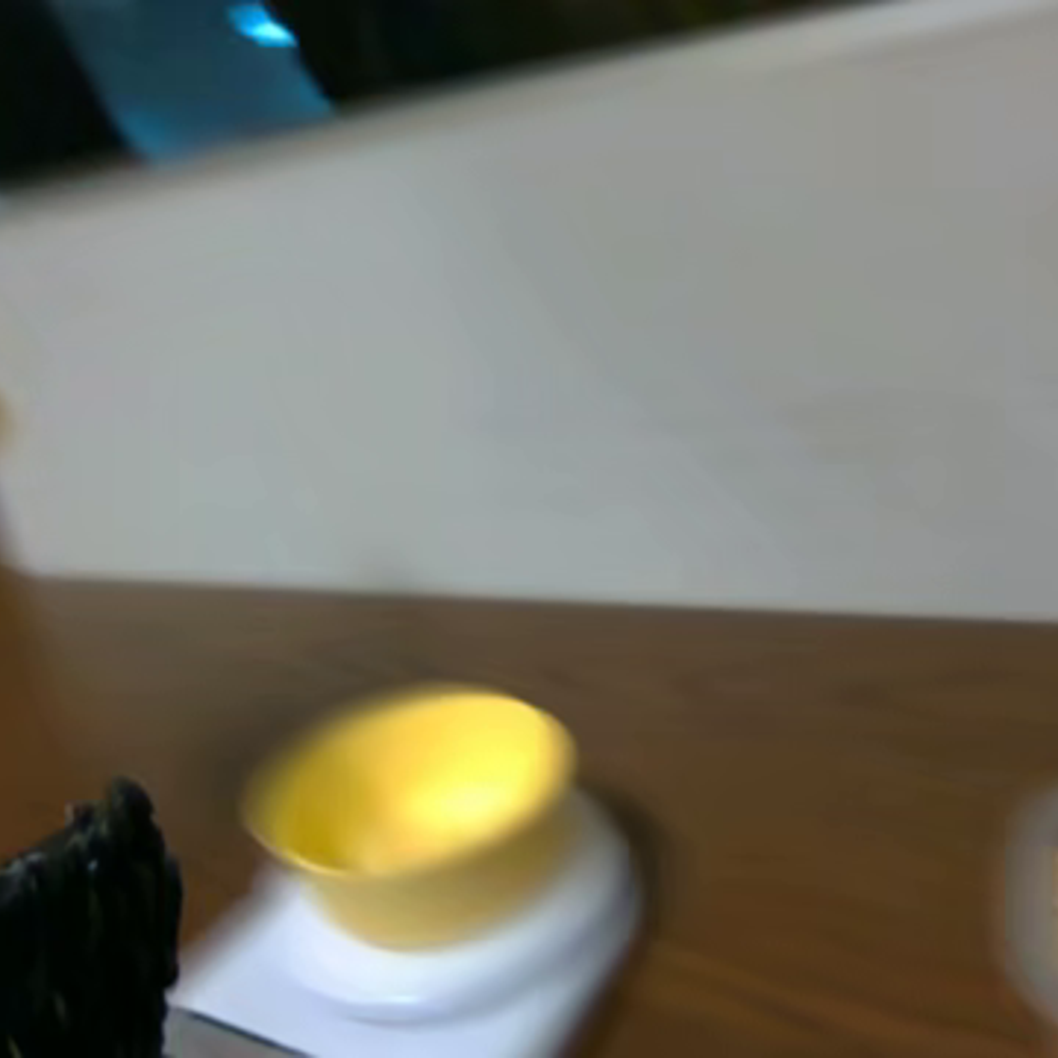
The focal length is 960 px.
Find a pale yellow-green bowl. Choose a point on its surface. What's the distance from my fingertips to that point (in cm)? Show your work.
Where the fingertips would meet: pixel (617, 874), depth ≈ 9.5 cm
Pale yellow-green bowl: pixel (409, 806), depth ≈ 41.3 cm
Forward = object depth - fingertip depth = 41.3 - 9.5 = 31.8 cm
Right of the fingertips ≈ -9.1 cm
Down from the fingertips ≈ 8.8 cm
Total distance = √(forward² + right² + down²) = √(31.8² + (-9.1)² + 8.8²) = 34.2 cm
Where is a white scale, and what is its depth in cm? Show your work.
Pixel: (330, 997)
Opposite edges: (199, 1015), (638, 905)
Size in pixels = √((638 - 199)² + (1015 - 905)²) = 453 px
Physical size ≈ 17.1 cm
Depth = focal length · physical size / size in pixels = 960 · 17.1 / 453 = 36.2 cm
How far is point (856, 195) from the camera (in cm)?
55.2
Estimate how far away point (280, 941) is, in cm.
36.7
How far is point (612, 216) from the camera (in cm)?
61.3
